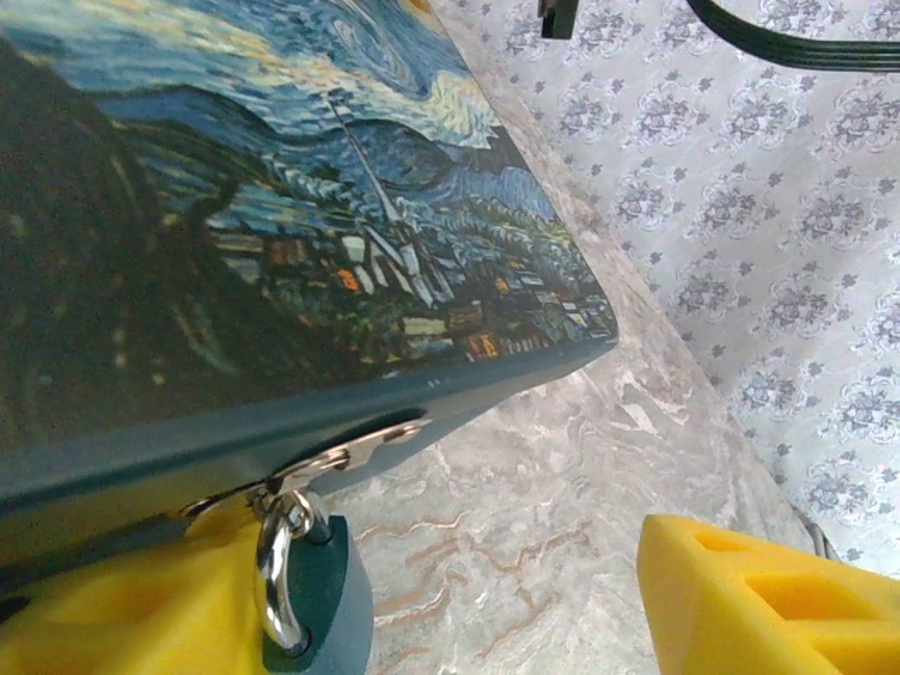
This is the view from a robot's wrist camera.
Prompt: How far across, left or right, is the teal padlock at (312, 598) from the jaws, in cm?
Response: 2.3 left

